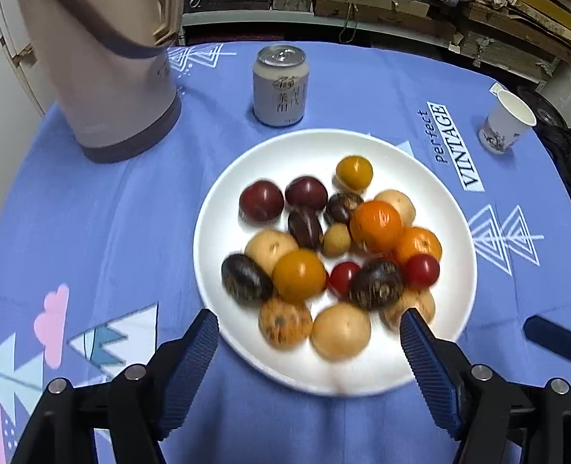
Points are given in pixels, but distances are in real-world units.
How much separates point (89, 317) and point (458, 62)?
1530 mm

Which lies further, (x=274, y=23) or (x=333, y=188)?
(x=274, y=23)

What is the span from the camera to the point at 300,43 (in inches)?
17.72

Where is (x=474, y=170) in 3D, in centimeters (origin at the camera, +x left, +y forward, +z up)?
(-25.3, 33.7, 8.5)

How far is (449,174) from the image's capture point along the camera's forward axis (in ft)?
1.08

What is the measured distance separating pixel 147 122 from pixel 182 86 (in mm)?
117

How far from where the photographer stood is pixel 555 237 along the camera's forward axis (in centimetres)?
29.3

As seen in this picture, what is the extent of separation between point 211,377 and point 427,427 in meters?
0.19

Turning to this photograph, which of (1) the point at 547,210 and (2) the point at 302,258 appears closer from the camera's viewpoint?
(2) the point at 302,258

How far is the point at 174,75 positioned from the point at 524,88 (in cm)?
162.4

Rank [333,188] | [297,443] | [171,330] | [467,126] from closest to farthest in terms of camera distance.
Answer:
[297,443] → [171,330] → [333,188] → [467,126]

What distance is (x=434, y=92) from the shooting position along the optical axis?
0.41 meters

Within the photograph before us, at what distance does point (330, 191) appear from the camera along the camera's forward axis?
300mm

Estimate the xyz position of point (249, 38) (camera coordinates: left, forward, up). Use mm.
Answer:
(174, 1099, 847)

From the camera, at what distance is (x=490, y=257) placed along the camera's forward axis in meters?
0.28

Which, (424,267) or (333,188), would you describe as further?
(333,188)

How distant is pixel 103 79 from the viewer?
9.01 inches

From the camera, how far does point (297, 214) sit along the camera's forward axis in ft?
0.79

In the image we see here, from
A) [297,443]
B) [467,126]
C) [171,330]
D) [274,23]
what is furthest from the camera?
[274,23]

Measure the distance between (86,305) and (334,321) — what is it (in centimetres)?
23.7

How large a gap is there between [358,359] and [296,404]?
6.4 cm

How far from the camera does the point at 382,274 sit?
0.669 feet

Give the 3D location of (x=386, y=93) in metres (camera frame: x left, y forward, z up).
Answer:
(-0.149, 0.397, 0.211)
